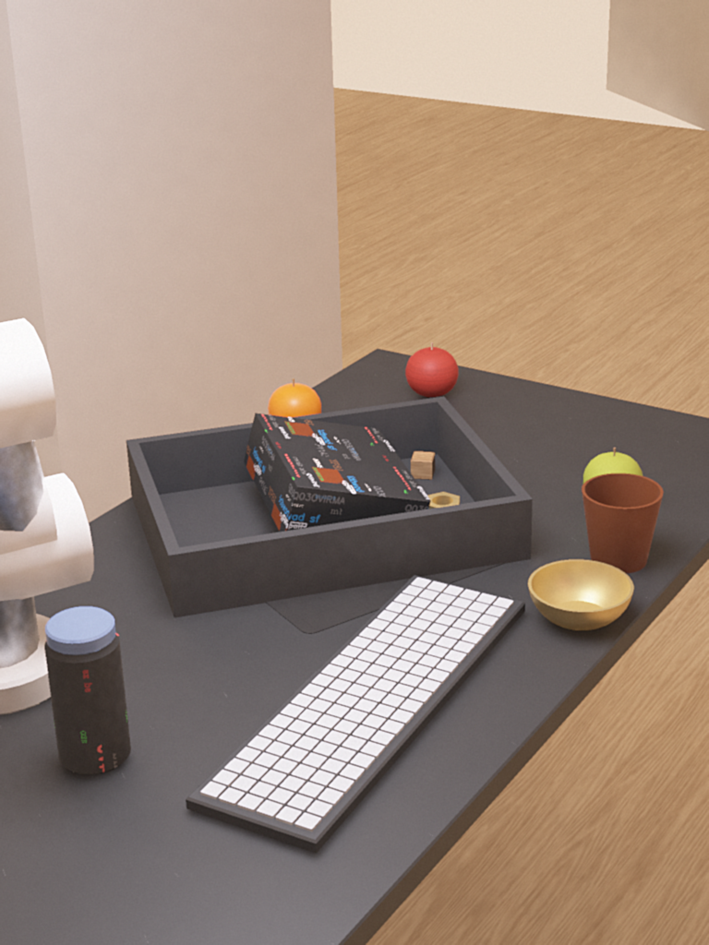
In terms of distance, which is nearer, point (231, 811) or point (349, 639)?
point (231, 811)

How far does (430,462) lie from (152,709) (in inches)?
21.84

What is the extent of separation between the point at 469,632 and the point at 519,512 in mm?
192

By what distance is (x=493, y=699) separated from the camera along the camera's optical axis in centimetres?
151.4

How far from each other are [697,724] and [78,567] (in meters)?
1.39

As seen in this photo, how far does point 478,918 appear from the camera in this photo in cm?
218.0

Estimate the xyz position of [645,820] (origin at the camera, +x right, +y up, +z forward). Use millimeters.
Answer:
(433, -518, 2360)

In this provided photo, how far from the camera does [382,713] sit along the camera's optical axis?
4.811ft

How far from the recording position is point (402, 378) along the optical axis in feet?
7.34

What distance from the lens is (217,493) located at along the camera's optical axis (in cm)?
192.0

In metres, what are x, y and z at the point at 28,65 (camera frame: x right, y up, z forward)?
(-0.487, 0.608, 2.367)

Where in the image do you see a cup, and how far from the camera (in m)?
(621, 526), 1.688 m

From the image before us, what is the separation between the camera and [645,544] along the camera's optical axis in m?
1.71

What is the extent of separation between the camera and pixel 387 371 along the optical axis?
2.26 meters

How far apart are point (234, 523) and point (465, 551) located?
28.7cm

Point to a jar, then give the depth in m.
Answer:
(87, 690), 1.378 m

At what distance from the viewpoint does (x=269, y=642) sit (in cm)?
161.6

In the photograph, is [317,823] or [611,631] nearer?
[317,823]

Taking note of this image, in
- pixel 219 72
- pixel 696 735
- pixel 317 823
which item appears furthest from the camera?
pixel 219 72
